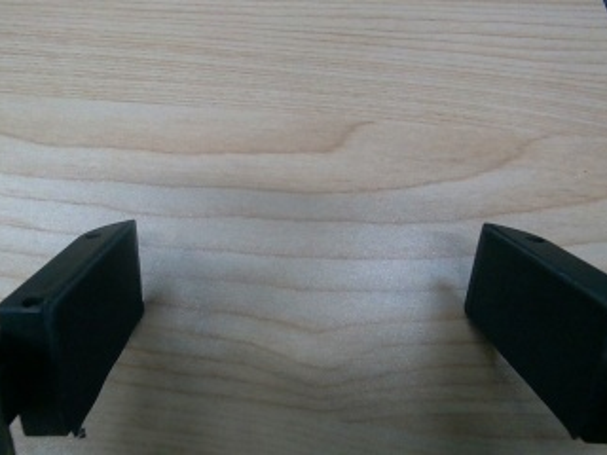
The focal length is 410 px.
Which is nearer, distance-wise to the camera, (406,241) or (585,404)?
(585,404)

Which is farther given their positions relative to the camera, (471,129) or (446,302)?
(471,129)

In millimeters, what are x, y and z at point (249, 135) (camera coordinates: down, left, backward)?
(-28, 17, -126)

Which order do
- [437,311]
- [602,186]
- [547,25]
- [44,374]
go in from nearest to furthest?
[44,374] → [437,311] → [602,186] → [547,25]

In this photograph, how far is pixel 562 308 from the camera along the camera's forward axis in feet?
0.232

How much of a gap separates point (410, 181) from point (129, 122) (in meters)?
0.088

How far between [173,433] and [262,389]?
0.87 inches

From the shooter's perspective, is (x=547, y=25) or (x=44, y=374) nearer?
(x=44, y=374)

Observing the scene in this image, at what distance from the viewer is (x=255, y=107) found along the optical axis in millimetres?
132

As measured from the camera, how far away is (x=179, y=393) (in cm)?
9.3

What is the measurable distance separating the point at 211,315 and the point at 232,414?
23 millimetres

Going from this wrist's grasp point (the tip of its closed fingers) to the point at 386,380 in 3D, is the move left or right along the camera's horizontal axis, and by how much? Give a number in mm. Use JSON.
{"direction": "right", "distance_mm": 21}

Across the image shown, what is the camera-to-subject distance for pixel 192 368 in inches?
3.76

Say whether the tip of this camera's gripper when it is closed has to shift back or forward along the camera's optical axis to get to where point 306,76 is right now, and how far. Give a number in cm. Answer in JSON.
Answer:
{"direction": "forward", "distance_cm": 2.6}

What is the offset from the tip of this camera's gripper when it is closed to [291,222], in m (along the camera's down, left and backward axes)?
(-0.008, 0.001, -0.002)

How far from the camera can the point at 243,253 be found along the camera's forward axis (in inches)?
4.30

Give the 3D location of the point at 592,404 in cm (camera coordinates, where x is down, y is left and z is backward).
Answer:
(2.7, -4.3, -6.6)

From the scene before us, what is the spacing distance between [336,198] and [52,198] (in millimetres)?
82

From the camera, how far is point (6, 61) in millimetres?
133

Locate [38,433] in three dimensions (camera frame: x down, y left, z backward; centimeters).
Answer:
(3.2, 4.1, -5.9)

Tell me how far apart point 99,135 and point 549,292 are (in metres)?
0.122

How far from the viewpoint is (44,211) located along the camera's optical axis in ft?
0.359

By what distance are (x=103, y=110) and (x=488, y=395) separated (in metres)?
0.134

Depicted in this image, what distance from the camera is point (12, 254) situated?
0.103 m

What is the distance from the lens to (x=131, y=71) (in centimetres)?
13.5

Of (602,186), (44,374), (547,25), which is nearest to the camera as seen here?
(44,374)

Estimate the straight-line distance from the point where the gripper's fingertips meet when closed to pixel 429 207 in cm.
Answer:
4.0
